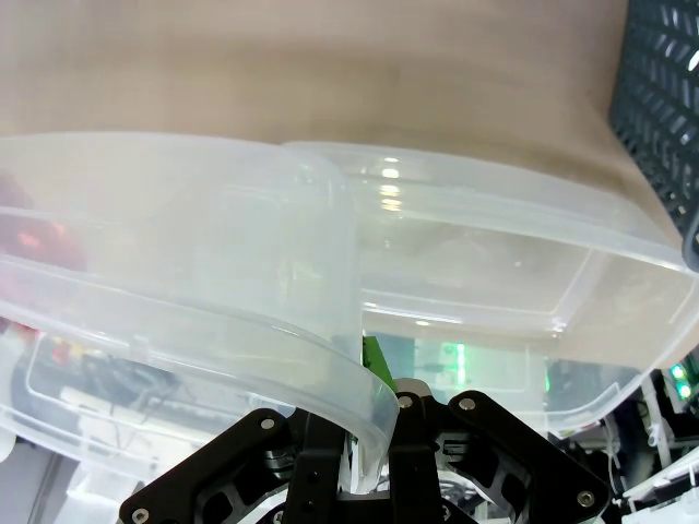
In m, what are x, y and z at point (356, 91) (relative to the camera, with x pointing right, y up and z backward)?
(0.004, 0.111, -0.230)

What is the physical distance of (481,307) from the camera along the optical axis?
0.351m

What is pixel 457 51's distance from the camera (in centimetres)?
20.5

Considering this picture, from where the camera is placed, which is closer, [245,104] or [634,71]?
[634,71]

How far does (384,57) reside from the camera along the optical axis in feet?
0.701

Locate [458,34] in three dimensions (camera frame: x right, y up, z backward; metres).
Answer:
(0.063, 0.137, -0.197)

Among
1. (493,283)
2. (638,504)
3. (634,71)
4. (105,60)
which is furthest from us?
(638,504)

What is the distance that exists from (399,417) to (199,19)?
0.808ft

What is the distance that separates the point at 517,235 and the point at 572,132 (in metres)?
0.094

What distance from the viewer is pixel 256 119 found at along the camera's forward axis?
250mm

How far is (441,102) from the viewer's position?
229 mm

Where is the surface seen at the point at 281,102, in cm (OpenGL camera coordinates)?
(-4.5, 10.9, -24.0)

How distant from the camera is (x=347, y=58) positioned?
8.51 inches

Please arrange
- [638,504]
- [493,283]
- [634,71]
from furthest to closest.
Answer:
1. [638,504]
2. [493,283]
3. [634,71]

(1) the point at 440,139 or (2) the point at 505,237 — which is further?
(2) the point at 505,237

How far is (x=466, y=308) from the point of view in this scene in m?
0.354

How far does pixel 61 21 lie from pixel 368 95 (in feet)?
0.790

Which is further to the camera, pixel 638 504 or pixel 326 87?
pixel 638 504

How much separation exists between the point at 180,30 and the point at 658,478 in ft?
5.847

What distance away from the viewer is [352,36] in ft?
0.677

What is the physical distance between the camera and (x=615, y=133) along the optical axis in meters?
0.215

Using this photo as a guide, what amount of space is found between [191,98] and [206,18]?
5.9 centimetres

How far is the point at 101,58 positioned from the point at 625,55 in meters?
0.355
